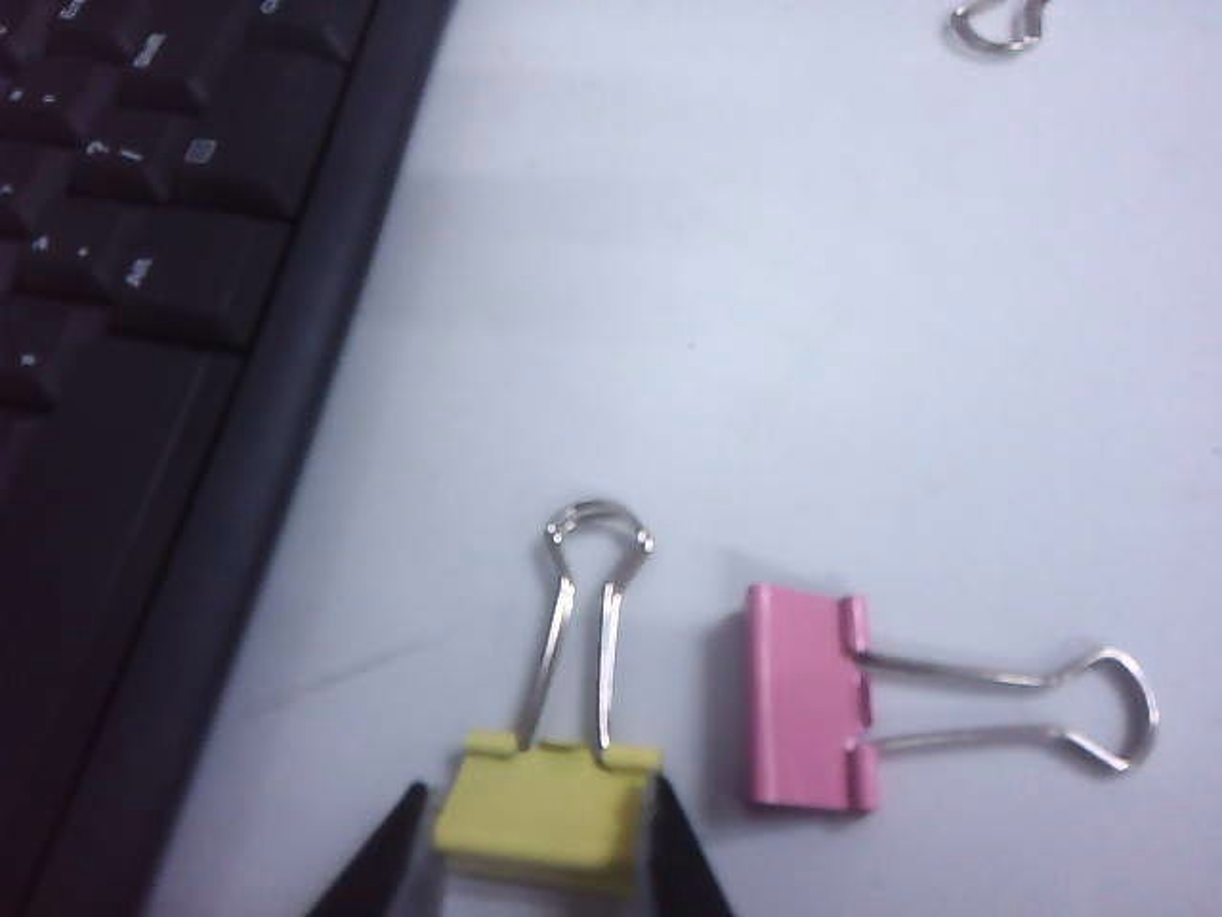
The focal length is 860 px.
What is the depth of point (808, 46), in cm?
15.1
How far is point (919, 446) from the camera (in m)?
0.119
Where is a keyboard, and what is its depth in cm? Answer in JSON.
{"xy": [201, 151], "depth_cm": 13.2}
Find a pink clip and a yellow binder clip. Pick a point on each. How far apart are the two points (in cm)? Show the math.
Pink clip: at (812, 755), depth: about 9.9 cm
Yellow binder clip: at (548, 812), depth: about 10.2 cm
Gap in the image plane: about 3.1 cm
Depth gap = 10.2 - 9.9 = 0.3 cm
Total distance = sqrt(gap in the image plane^2 + depth gap^2) = sqrt(3.1^2 + 0.3^2) = 3.1 cm
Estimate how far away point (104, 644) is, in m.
0.107
